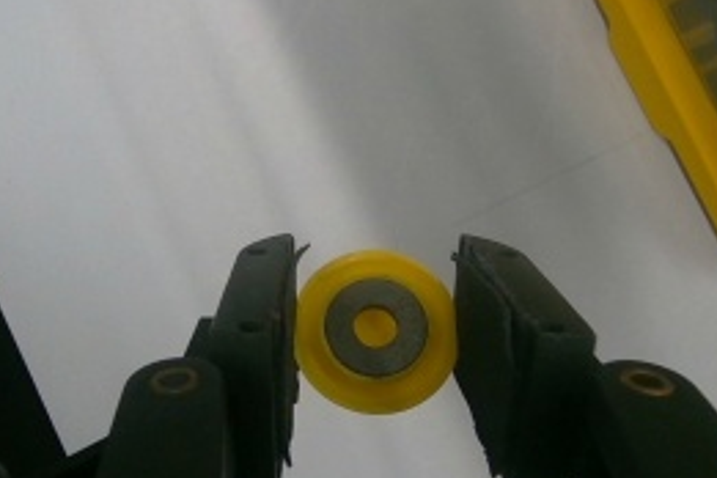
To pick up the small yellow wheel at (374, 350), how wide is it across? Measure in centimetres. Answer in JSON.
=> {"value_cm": 2.3}
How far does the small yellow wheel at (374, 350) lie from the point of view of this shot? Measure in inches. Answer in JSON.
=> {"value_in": 3.4}
